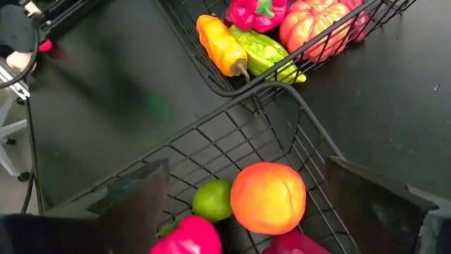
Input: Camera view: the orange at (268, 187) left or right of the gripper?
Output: right
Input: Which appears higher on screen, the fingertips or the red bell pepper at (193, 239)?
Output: the fingertips
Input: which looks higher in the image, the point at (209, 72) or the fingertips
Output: the point at (209, 72)
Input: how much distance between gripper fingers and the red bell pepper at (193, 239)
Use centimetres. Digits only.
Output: 14.2
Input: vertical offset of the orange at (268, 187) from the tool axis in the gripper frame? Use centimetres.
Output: down: 7.1
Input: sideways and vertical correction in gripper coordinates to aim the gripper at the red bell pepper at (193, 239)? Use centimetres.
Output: left: 4.4 / down: 11.7
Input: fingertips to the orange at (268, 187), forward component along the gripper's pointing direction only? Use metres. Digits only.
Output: 0.084
